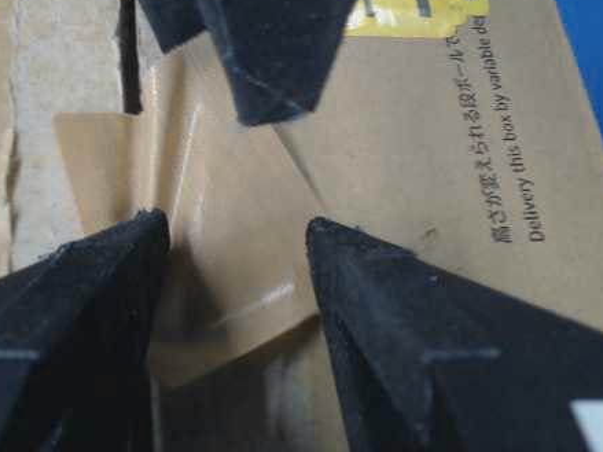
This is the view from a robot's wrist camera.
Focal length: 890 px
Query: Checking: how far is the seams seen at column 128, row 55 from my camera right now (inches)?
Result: Approximately 7.5 inches
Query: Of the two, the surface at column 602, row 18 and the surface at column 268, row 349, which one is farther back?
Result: The surface at column 602, row 18
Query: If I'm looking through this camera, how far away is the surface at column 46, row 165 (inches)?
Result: Approximately 6.9 inches
